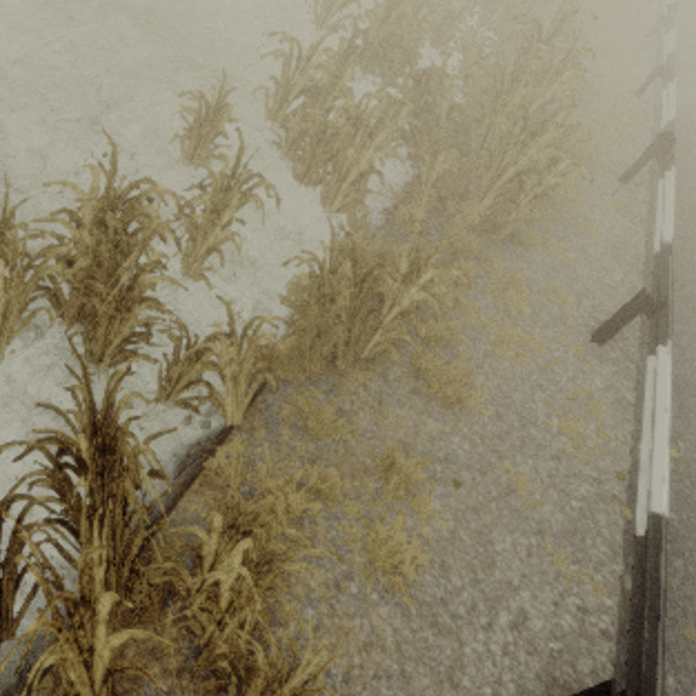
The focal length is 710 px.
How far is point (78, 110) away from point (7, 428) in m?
4.71

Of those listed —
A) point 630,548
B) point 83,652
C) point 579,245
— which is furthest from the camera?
point 579,245

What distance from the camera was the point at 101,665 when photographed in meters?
3.80

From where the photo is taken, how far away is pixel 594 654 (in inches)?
258

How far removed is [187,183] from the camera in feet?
28.0

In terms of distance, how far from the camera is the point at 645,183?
44.8 feet

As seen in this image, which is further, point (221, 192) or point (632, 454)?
point (632, 454)

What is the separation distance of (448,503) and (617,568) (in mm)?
1665

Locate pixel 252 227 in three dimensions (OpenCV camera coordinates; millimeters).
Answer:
(-1207, -1516, 8625)

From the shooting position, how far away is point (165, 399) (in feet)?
20.3

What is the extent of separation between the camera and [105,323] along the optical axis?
5.58 meters

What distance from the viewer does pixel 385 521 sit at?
6338 millimetres

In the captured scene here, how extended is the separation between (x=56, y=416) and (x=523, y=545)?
13.8 ft

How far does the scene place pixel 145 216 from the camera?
5.29 meters

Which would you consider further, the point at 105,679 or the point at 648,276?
the point at 648,276

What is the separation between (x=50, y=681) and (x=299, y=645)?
5.38 ft

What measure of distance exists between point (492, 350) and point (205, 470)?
386cm

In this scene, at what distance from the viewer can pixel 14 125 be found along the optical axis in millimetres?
7643

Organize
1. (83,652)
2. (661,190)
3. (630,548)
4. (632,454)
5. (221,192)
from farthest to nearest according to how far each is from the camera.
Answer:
(661,190) > (632,454) > (630,548) > (221,192) > (83,652)

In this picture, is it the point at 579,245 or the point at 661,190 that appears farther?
the point at 661,190

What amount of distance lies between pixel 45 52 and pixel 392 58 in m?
6.11

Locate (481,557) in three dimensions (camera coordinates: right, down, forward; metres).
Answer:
(1.04, 1.67, 6.62)

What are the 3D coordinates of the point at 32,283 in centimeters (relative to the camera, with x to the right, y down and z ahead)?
(-247, -50, 523)
